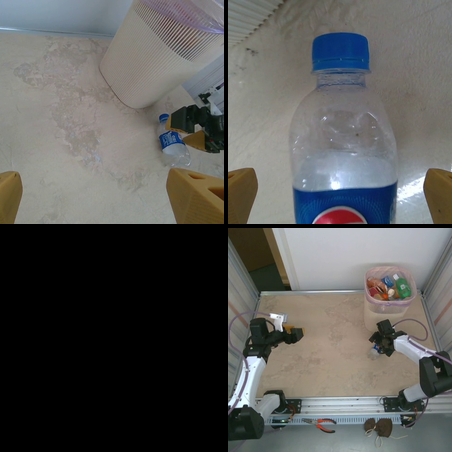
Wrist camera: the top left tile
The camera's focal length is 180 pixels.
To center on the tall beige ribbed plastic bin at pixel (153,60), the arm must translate right.
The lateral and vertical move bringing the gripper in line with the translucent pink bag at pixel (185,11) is 17.0 centimeters right and 9.0 centimeters up.
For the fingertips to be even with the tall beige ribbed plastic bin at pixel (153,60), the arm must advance 34.8 centimeters.
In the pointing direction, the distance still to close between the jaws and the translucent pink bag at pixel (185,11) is 30.6 centimeters.
